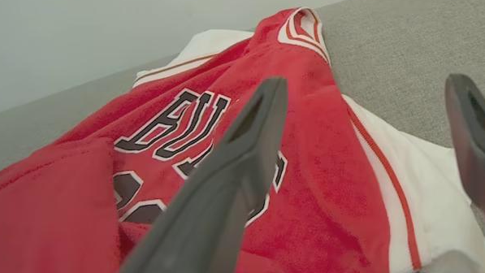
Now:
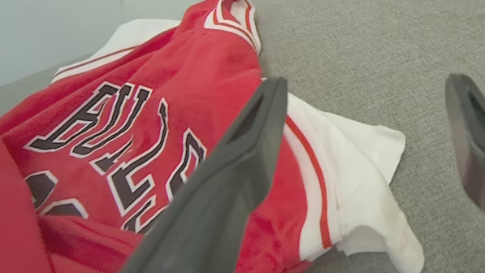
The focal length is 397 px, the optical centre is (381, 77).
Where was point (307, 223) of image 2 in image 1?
[393, 243]
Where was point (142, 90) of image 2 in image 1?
[221, 99]
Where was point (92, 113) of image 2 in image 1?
[172, 117]
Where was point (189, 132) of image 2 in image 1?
hidden
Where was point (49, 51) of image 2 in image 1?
[121, 54]
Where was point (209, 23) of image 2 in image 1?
[283, 38]
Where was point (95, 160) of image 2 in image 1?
[177, 164]
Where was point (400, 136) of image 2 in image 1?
hidden
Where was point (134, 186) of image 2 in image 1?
hidden
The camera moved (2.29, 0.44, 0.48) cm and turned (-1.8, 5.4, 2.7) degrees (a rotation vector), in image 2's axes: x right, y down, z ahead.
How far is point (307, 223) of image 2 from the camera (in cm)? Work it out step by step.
Match in image 1: (393, 243)
Lens distortion: small
Without the rotation = (393, 243) rotated by (1.8, -5.4, -2.7) degrees = (363, 229)
Parallax in x = 363 - 307 = 56 px
Pixels from centre = 363 - 381 = -18 px
Depth = (focal length * move right - pixels from centre * move ahead) / parallax = (397 * 2.29 - (-18) * 0.48) / 56 = (909.13 - (-8.64)) / 56 = 917.77 / 56 = 16.4 cm
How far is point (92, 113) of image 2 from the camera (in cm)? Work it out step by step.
Match in image 1: (172, 117)
Lens distortion: too large to triangulate
Depth by eye ~ 28.3 cm
